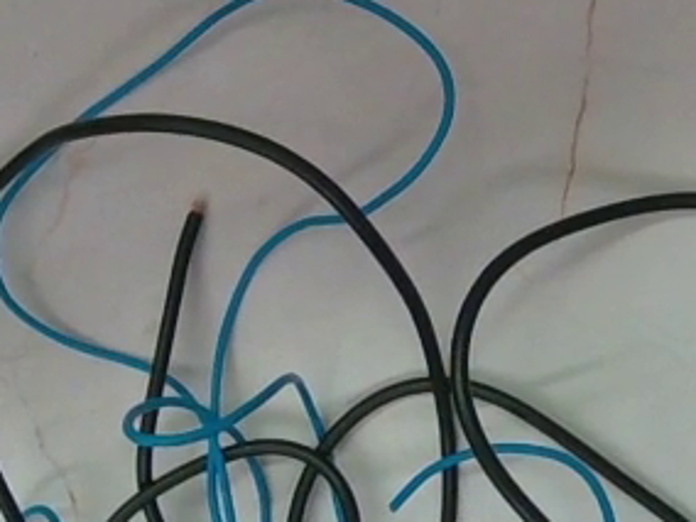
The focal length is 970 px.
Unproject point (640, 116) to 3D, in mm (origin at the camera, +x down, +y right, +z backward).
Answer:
(-28, 56, -180)

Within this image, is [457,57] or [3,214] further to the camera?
[3,214]

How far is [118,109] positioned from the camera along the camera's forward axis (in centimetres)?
20.5

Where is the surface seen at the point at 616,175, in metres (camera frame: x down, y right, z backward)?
(-0.017, 0.052, -0.182)

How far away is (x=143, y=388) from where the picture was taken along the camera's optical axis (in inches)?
8.37

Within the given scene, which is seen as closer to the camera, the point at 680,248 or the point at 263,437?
the point at 680,248

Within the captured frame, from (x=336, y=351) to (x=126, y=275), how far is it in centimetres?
4.8

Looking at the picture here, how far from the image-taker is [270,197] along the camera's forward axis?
0.200 metres

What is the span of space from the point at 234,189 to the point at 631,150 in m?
0.081

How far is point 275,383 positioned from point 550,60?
0.284 feet

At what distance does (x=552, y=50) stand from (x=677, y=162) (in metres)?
0.032

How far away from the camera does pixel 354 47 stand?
0.191m

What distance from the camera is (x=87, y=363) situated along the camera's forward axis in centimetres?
21.5

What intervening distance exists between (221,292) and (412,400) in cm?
4.6

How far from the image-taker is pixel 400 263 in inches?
7.68

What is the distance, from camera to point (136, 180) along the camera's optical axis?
0.675 ft

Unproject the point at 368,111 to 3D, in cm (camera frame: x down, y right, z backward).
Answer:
(-3.0, 0.4, -19.2)

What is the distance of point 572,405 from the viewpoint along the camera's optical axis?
0.191 metres

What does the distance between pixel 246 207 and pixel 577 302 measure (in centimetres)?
7.0

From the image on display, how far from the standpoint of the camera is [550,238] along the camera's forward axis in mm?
184
